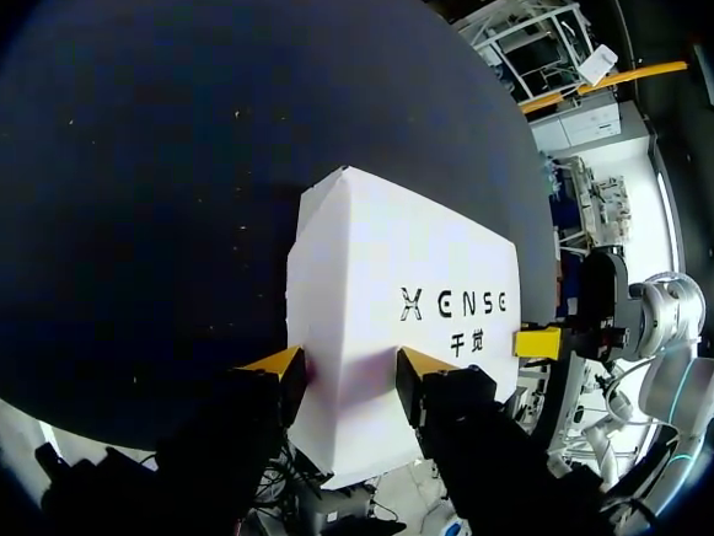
**Question:** Depth reading at the point at 392,228?
**Answer:** 114 mm, roughly.

**Question:** Depth reading at the point at 181,191?
**Answer:** 98 mm, roughly.

**Question:** Depth reading at the point at 332,242?
**Answer:** 104 mm, roughly.

**Question:** Depth reading at the point at 521,133?
**Answer:** 484 mm, roughly.

**Question:** Depth reading at the point at 424,214?
**Answer:** 128 mm, roughly.

**Question:** Depth reading at the point at 369,62?
**Answer:** 180 mm, roughly.

**Question:** Let me know the depth of the point at 375,246.
**Answer:** That's 108 mm.

**Question:** what is distance between the point at 375,246 and the point at 181,191
**Answer:** 94 mm or so.

